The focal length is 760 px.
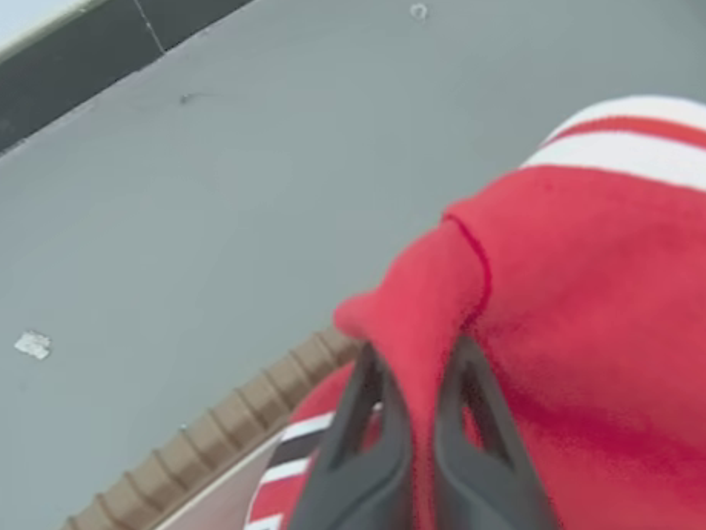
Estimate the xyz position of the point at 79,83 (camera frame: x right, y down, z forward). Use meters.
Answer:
(-0.137, -0.091, 0.391)

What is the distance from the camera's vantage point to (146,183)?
372 mm

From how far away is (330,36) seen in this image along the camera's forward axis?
0.399 m

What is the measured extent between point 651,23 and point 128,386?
1.013ft

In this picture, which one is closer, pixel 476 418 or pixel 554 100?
pixel 476 418

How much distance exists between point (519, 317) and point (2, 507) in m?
0.277

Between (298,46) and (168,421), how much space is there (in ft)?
0.665

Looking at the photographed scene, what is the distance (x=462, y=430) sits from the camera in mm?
84

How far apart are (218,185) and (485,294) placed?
0.280 m

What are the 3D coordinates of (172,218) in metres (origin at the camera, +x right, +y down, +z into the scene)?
(-0.083, -0.021, 0.361)

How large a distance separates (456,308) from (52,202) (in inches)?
12.63

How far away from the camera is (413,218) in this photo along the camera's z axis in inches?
13.39

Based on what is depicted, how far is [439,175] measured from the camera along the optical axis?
349 millimetres

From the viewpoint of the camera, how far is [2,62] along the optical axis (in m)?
0.365

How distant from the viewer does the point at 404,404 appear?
89mm

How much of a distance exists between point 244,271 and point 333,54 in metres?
0.129

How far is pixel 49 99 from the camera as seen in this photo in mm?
389

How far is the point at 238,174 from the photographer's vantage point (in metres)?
0.367

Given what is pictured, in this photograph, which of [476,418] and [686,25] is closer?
[476,418]

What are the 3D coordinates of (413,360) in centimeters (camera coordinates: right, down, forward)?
(0.8, 1.2, 9.2)

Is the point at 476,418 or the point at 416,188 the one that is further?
the point at 416,188
